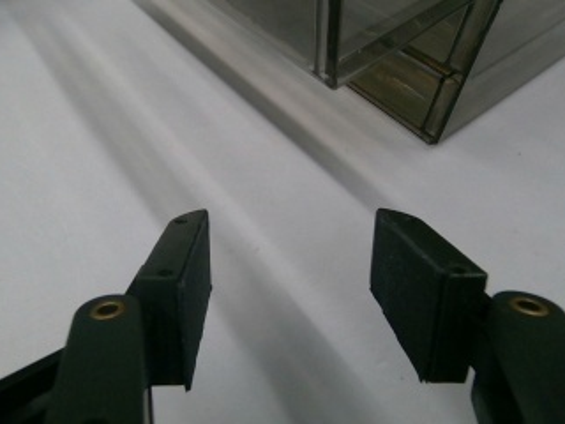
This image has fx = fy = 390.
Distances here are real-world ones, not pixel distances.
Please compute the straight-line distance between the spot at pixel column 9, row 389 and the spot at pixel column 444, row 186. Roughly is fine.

16 centimeters

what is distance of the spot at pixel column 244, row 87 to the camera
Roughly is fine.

21 centimeters

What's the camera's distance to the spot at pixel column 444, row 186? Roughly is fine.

17 centimeters

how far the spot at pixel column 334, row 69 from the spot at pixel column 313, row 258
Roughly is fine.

7 centimeters

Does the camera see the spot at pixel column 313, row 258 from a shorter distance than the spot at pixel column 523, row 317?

No

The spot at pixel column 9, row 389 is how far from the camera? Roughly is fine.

6 centimeters

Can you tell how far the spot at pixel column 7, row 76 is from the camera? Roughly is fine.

21 centimeters

